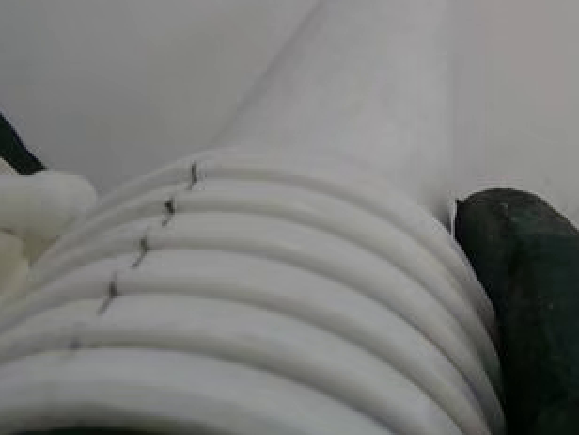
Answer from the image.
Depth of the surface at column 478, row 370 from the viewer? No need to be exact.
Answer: ~7 centimetres
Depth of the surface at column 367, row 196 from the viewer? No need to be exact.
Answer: ~7 centimetres
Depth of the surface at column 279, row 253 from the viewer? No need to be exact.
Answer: ~8 centimetres
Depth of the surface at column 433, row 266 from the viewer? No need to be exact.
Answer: ~7 centimetres
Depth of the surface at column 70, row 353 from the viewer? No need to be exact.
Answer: ~7 centimetres
